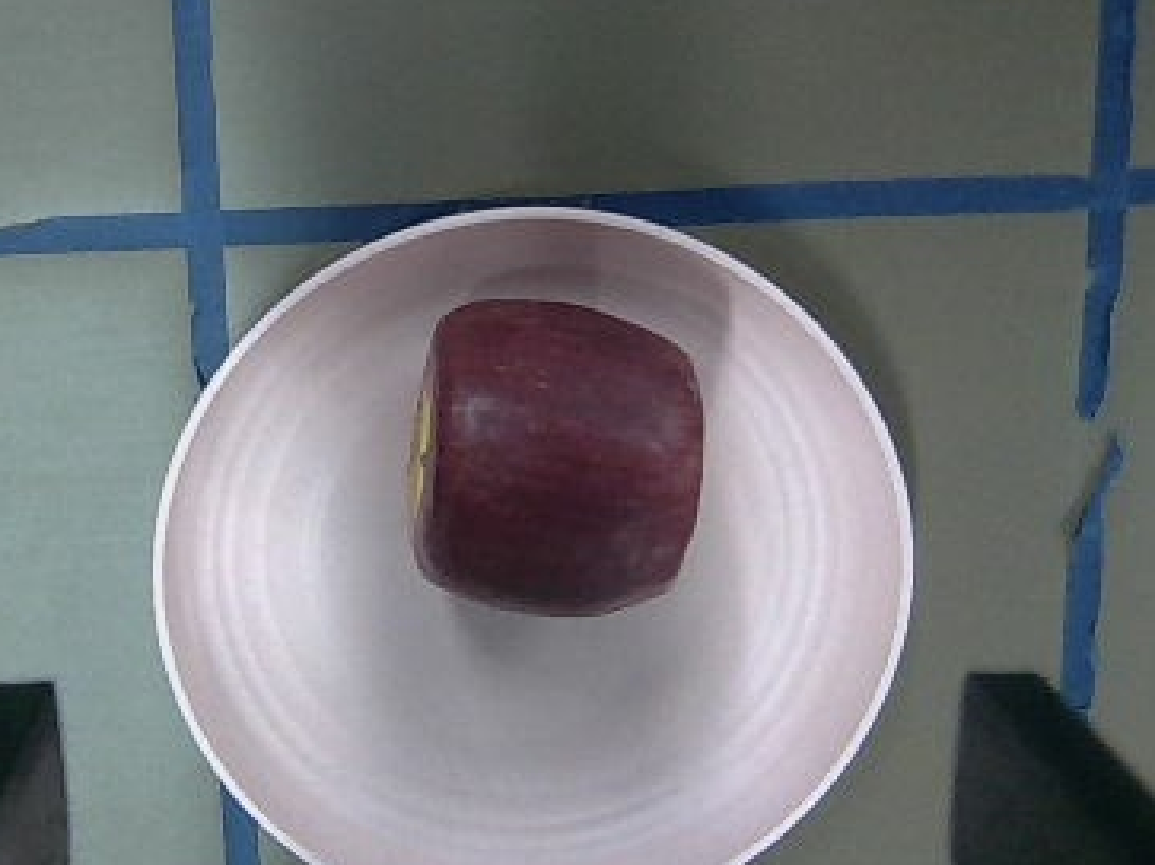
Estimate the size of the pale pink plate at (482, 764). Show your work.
Actual size ≈ 19.6 cm
Edges: (270, 830), (794, 306)
Apparent size = sqrt((794 - 270)^2 + (830 - 306)^2) = 741 px
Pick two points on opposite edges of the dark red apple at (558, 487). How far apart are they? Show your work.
Actual size ≈ 7.1 cm
Edges: (558, 303), (558, 612)
Apparent size = 612 - 303 = 309 px
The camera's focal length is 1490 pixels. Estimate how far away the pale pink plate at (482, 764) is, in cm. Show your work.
Depth = focal length * actual size / apparent size = 1490 * 19.6 / 741 = 39.4 cm
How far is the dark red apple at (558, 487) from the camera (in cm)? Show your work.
Depth = focal length * actual size / apparent size = 1490 * 7.1 / 309 = 34.2 cm
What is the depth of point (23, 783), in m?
0.130
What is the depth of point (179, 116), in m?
0.391
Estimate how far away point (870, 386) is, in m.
0.406
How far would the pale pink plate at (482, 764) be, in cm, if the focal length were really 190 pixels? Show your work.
Depth = focal length * actual size / apparent size = 190 * 19.6 / 741 = 5.0 cm
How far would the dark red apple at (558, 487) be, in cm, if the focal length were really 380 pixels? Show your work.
Depth = focal length * actual size / apparent size = 380 * 7.1 / 309 = 8.7 cm
